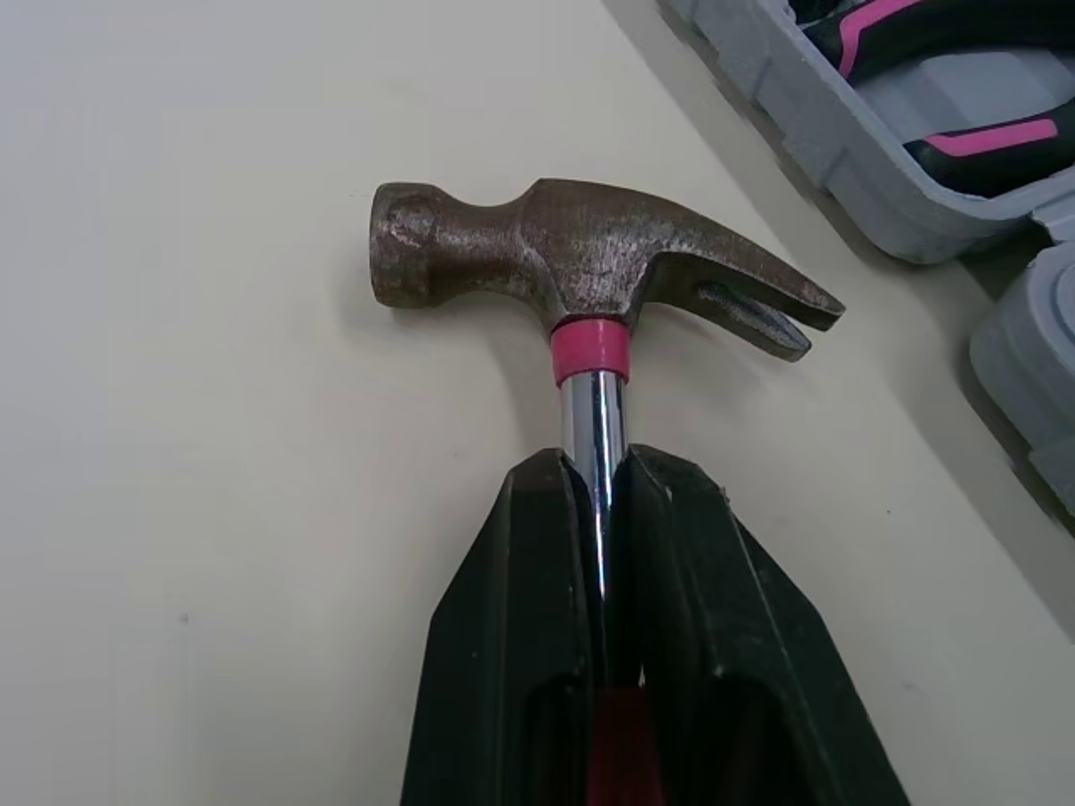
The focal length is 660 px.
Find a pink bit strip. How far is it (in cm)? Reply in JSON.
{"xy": [588, 345], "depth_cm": 10.1}
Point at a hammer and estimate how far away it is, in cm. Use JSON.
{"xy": [580, 251], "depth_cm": 10.4}
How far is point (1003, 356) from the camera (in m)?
0.110
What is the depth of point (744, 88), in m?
0.138
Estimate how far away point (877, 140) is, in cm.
11.6
